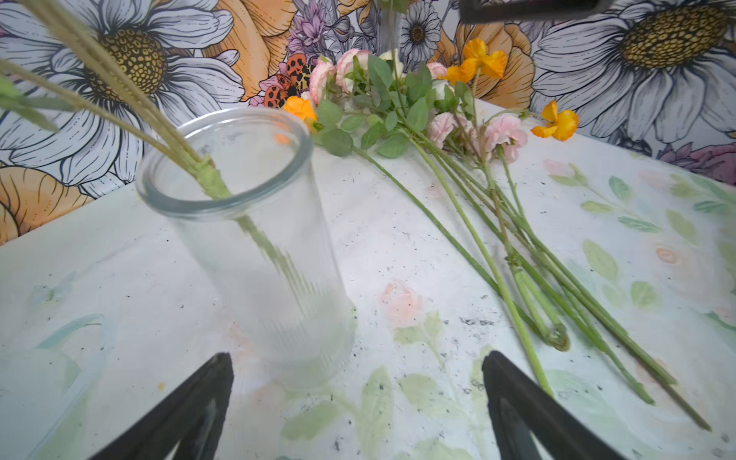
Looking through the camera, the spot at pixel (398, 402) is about 21.6 centimetres away.
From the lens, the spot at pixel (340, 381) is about 22.7 centimetres away.
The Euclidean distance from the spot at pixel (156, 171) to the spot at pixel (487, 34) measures 67.1 centimetres.
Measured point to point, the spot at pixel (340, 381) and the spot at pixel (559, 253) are 28.1 centimetres apart.
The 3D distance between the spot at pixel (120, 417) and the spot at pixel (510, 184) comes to 47.1 centimetres.
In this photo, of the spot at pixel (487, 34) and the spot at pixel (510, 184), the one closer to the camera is the spot at pixel (510, 184).
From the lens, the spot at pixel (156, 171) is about 9.8 centimetres away.
